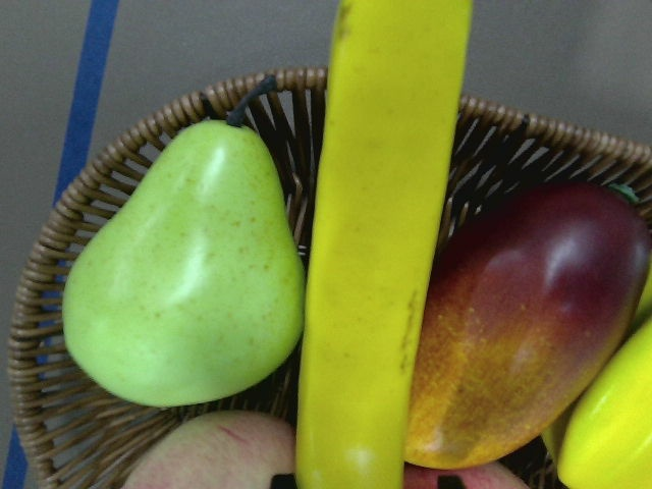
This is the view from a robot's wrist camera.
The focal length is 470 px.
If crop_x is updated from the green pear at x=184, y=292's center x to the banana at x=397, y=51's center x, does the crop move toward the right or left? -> Right.
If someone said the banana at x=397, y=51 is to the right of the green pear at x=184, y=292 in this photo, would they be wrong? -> No.
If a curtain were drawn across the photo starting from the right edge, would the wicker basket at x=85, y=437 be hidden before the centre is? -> No.
